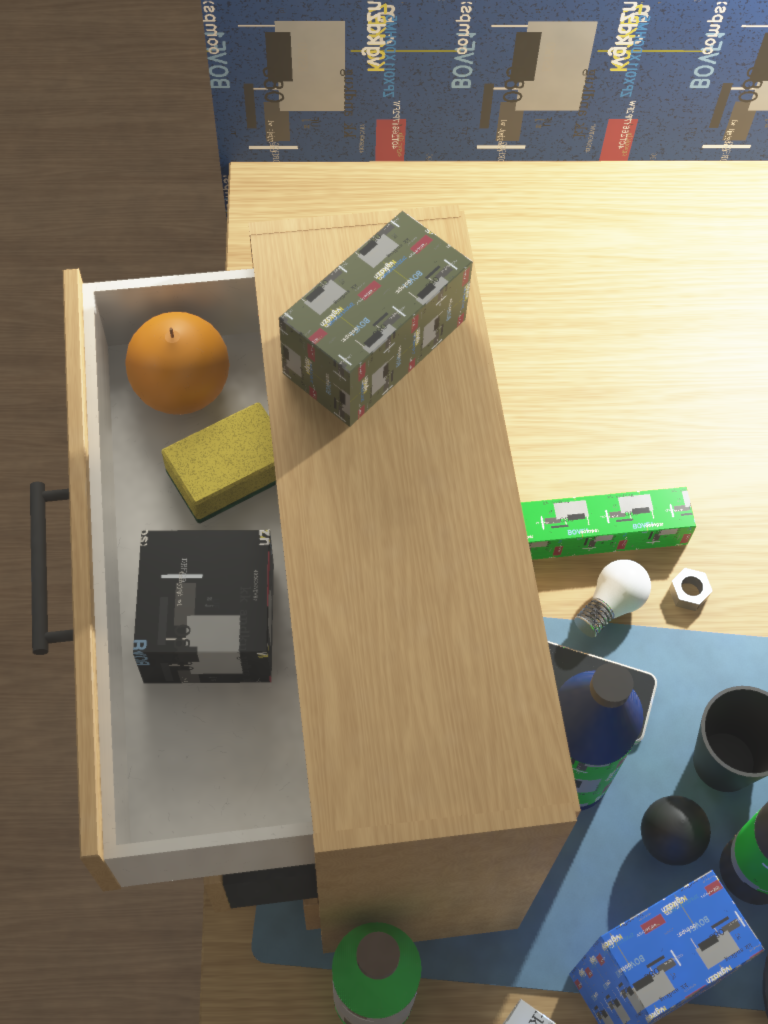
The bulb near (614, 596) lies at roughly 1.26 metres from the camera.
In the real scene, the cup near (733, 739) and the box near (608, 522) are separated by 0.22 metres, point to point.
Seen from the camera, the cup near (733, 739) lies at a depth of 1.24 metres.
Depth-wise, of the surface at (687, 193) and the box near (608, 522), the nearer is the box near (608, 522).
Looking at the surface at (219, 782) and the surface at (103, 229), the one further back is the surface at (103, 229).
